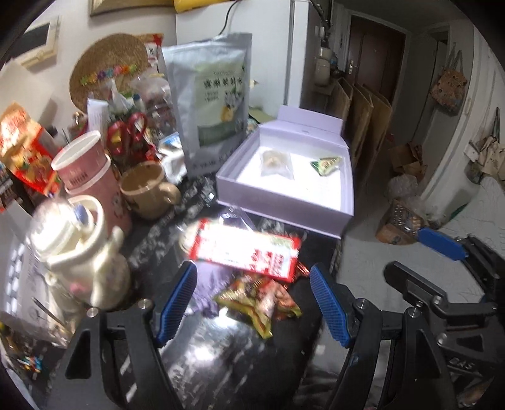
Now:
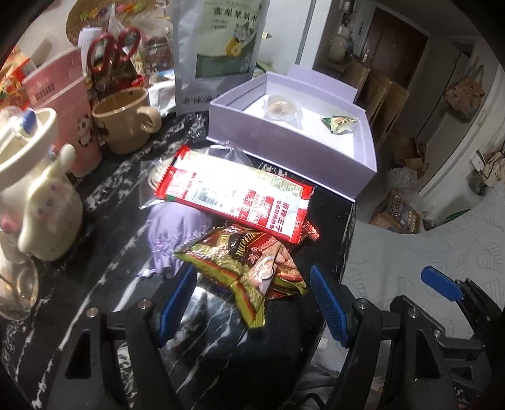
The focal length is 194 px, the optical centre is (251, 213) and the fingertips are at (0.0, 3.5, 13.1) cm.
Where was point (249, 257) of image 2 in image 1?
[259, 296]
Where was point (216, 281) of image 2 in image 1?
[239, 312]
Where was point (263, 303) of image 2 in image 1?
[270, 323]
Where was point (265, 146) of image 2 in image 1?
[263, 206]
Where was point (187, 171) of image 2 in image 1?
[209, 240]
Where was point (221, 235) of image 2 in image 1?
[239, 283]
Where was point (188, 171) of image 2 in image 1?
[210, 240]
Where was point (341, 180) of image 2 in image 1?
[327, 224]
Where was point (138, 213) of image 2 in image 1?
[175, 269]
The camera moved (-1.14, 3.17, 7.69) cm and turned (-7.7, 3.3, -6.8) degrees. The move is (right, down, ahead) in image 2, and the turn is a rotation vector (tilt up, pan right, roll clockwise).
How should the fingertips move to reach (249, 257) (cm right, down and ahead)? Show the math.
Same point in image 1: (259, 296)
Lens distortion: small
Corrected for the turn = (259, 296) rotated by (7.7, -3.3, 6.8) degrees = (240, 266)
Shift in x = 240 - 249 = -9 px, too small to triangulate
Estimated depth ~ 12.5 cm
Right of the camera = (x - centre x) * depth / focal length = (249 - 251) * 12.5 / 194 = -0.1 cm
Down from the camera = (y - centre y) * depth / focal length = (257 - 213) * 12.5 / 194 = 2.8 cm
Offset = (right, down, depth) - fingertips = (-0.1, 2.8, 12.5) - (0.0, 3.5, 13.1) = (-0.1, -0.7, -0.6) cm
Would closing now pinch that exact spot? yes
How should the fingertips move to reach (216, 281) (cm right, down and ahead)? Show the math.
Same point in image 1: (239, 312)
Lens distortion: small
Corrected for the turn = (239, 312) rotated by (7.7, -3.3, 6.8) degrees = (219, 279)
Shift in x = 219 - 216 = 3 px, too small to triangulate
Estimated depth ~ 12.3 cm
Right of the camera ~ -2.3 cm
Down from the camera ~ 4.5 cm
Offset = (right, down, depth) - fingertips = (-2.3, 4.5, 12.3) - (0.0, 3.5, 13.1) = (-2.3, 1.0, -0.8) cm
Would closing now pinch that exact spot? maybe
